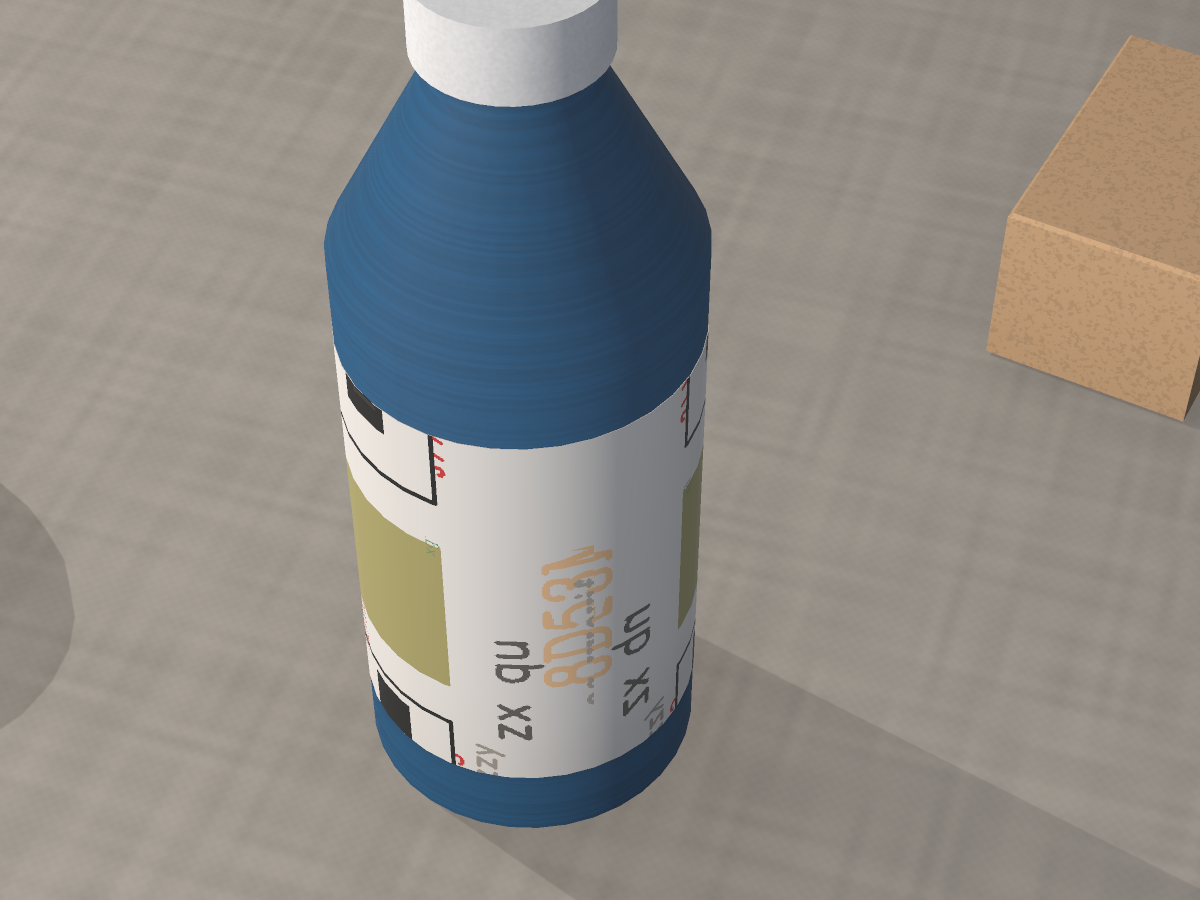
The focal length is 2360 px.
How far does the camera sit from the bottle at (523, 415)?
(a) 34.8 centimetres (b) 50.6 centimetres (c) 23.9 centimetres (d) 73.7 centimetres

(a)

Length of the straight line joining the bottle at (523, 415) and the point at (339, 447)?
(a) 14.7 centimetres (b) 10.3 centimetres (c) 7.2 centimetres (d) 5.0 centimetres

(a)

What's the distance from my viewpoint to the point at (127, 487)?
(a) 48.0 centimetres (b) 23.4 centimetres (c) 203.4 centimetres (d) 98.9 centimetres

(a)

